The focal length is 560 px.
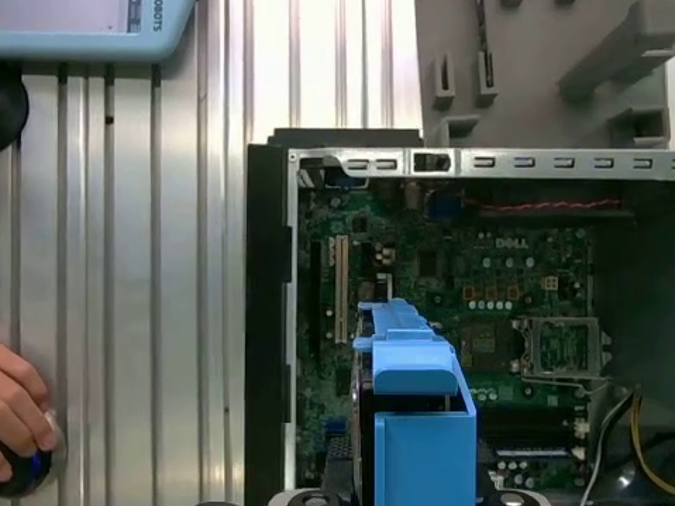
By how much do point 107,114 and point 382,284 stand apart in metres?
0.28

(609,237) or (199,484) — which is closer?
(609,237)

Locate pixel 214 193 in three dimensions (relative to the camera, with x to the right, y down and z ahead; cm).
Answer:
(-10.4, -5.1, 48.3)

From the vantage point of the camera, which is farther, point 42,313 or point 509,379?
point 42,313

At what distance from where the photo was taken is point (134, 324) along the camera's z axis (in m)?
0.48

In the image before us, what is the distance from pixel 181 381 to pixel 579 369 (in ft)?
1.07

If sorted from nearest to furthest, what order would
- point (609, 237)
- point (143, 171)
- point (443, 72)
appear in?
point (609, 237) → point (443, 72) → point (143, 171)

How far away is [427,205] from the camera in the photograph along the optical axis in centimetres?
45.4

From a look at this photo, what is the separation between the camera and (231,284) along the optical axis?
48.1 cm

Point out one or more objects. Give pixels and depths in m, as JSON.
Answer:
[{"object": "blue bracket", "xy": [416, 446], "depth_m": 0.113}, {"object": "motherboard", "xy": [485, 286], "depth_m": 0.452}]

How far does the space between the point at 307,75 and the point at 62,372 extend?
1.080 feet

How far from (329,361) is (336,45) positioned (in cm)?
26.8

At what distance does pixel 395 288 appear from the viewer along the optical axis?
0.45 meters

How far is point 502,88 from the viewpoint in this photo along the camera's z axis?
0.47 meters

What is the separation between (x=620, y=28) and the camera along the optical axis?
351mm

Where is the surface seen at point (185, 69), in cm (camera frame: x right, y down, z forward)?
(-13.1, -15.8, 48.7)

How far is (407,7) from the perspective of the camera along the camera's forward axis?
48.0 cm

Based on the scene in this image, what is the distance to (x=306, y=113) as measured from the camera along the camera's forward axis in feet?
1.58
